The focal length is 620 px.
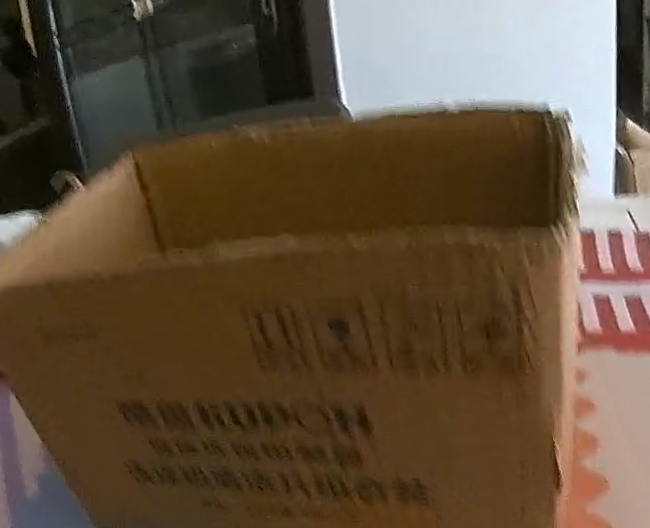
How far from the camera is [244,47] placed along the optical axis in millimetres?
1485

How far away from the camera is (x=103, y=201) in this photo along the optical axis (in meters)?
0.32

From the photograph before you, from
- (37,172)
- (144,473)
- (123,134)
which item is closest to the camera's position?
(144,473)

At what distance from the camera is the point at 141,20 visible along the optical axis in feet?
4.97

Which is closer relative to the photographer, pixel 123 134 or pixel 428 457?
pixel 428 457

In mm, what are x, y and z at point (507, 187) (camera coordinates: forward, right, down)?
(288, 85, -39)

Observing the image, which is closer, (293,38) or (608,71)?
(608,71)

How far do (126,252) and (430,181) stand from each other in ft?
0.56

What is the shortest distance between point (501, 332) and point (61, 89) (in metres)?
1.76

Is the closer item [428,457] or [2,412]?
[428,457]

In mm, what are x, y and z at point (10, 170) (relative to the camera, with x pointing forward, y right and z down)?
(2350, -1328, -461)

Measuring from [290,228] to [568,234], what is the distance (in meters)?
0.20

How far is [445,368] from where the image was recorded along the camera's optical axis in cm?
17.3

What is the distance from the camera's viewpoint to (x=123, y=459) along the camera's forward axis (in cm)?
24.7

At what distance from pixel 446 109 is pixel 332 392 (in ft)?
0.51

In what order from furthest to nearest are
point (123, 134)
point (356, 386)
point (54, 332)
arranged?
1. point (123, 134)
2. point (54, 332)
3. point (356, 386)

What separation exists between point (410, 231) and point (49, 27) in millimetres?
1650

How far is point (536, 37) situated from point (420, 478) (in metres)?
1.24

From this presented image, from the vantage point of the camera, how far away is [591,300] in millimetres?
400

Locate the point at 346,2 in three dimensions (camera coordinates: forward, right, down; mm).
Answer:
(1284, 14, -580)

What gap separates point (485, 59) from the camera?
4.175ft

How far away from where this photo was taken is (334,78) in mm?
1361

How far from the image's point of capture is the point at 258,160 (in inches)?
12.81
